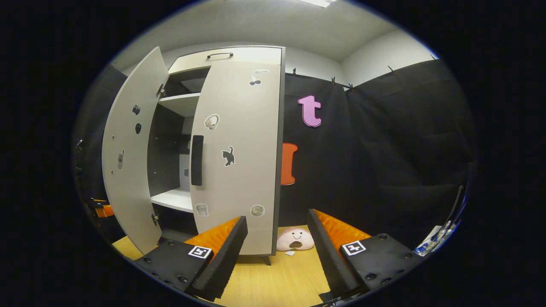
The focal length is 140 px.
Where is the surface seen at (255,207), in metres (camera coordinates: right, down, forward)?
(-0.055, 0.178, 0.393)

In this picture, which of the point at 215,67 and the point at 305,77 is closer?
the point at 215,67

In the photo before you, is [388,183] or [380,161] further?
[380,161]

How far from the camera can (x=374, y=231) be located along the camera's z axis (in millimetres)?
673

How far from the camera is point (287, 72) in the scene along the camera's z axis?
39.47 inches

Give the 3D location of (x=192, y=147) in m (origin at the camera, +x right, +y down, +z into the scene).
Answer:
(-0.225, -0.029, 0.329)

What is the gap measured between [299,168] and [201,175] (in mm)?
714

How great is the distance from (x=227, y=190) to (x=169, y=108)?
532 millimetres

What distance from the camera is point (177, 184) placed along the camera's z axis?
61.3cm

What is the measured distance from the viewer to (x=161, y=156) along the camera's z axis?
1.524ft

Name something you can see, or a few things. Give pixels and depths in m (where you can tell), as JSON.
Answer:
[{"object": "pink plush toy", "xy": [295, 239], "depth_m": 0.555}, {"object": "pale cabinet", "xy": [243, 54]}, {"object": "white shelf", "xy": [173, 199], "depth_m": 0.419}]

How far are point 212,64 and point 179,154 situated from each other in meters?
0.562

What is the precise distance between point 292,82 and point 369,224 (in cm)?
146.1

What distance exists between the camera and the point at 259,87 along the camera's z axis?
1.332 feet

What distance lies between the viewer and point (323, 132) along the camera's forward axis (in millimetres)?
984

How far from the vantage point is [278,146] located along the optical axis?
16.09 inches

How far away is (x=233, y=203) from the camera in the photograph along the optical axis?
383 millimetres

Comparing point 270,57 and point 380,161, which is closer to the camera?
point 270,57
